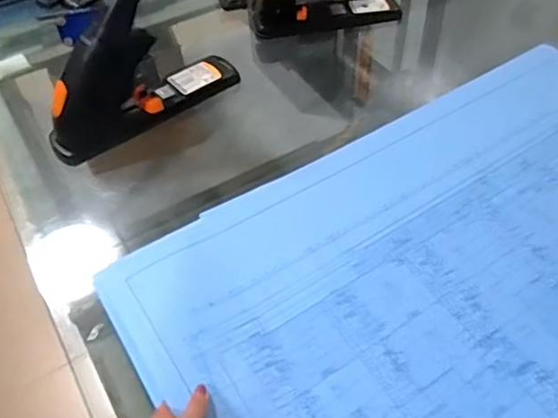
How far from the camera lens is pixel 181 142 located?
205.0 centimetres

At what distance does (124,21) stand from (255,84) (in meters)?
1.236

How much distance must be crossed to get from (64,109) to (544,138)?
2.485ft

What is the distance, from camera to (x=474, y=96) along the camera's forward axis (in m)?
0.931

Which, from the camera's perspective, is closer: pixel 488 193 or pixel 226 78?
pixel 488 193

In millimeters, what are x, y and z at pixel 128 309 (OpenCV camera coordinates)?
(-184, 122, 704)

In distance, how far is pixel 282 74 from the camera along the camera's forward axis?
206.9cm

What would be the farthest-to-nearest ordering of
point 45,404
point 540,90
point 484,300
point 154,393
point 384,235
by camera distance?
point 45,404, point 540,90, point 384,235, point 484,300, point 154,393

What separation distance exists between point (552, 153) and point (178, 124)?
4.707 feet

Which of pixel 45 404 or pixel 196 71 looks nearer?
pixel 196 71

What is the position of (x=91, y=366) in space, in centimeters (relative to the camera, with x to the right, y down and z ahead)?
(-21.9, 18.4, 68.2)

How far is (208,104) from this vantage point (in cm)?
204.9

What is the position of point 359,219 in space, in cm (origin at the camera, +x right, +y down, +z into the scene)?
(11.6, 1.4, 79.1)

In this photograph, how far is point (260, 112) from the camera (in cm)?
205.6

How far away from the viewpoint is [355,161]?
0.861 meters

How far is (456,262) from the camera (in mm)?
736

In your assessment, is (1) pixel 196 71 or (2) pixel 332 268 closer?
(2) pixel 332 268

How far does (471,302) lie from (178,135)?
1526 millimetres

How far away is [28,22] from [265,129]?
97.4 centimetres

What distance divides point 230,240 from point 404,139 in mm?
334

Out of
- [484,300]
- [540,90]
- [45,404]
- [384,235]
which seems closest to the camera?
[484,300]

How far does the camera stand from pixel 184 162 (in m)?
2.068

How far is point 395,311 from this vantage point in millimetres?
696
